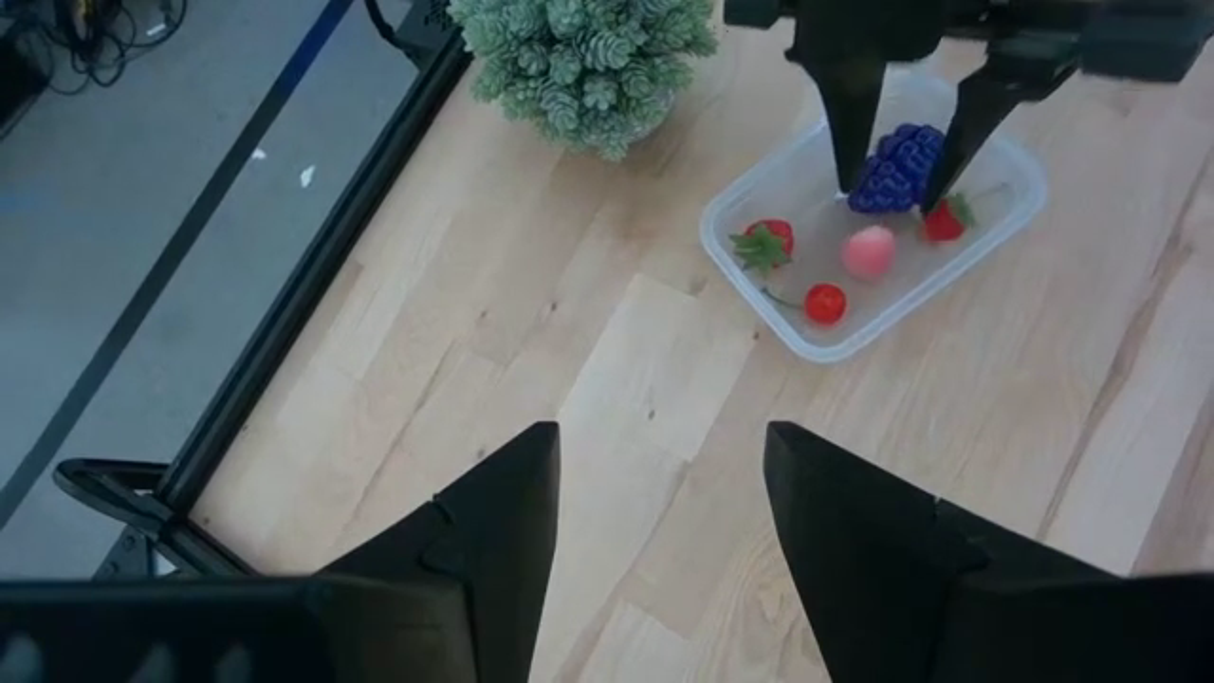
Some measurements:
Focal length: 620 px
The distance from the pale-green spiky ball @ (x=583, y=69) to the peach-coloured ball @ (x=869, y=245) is 198 millimeters.
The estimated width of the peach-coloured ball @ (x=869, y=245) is 29 millimeters.
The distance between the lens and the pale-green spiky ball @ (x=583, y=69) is 348 millimeters.
